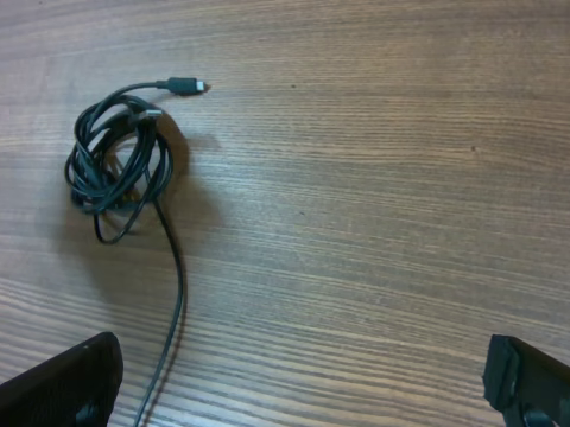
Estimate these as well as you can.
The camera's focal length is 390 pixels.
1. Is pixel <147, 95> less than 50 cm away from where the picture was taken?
Yes.
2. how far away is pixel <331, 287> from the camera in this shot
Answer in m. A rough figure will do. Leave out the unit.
0.26
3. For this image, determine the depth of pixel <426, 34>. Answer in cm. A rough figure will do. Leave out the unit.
27
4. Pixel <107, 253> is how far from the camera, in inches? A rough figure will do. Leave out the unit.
13
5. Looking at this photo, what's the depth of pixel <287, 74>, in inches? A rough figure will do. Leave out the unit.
12
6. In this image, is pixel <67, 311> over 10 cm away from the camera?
Yes.
